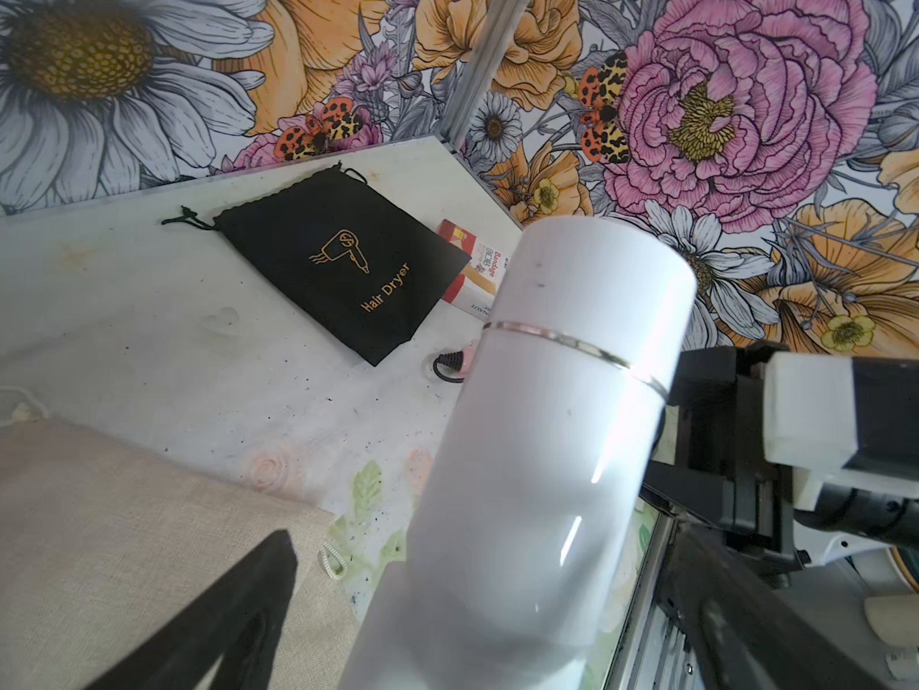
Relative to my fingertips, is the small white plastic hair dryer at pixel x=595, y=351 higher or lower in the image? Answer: Higher.
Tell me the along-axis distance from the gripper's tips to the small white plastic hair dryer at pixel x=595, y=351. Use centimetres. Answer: 2.4 cm.
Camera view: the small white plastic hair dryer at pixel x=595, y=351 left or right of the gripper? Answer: Right.
